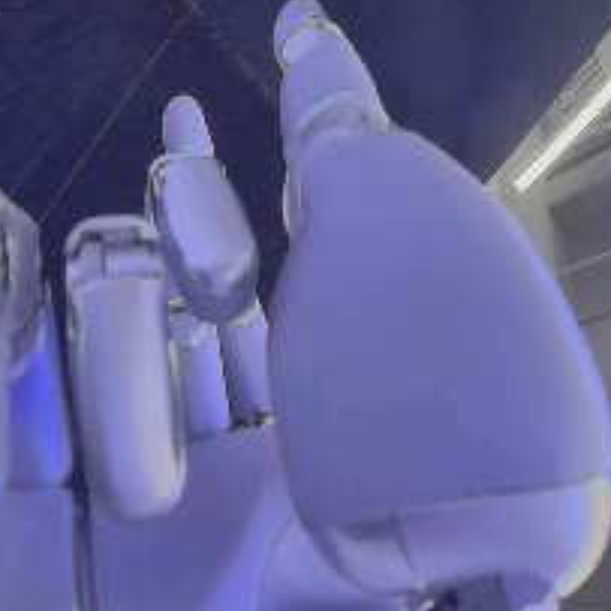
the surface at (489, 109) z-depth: 46 inches
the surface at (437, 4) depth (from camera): 37 inches
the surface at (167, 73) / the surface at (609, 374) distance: 110 inches
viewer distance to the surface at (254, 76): 35 inches
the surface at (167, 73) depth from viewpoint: 30 inches
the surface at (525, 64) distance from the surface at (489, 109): 7 inches
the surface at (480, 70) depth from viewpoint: 42 inches
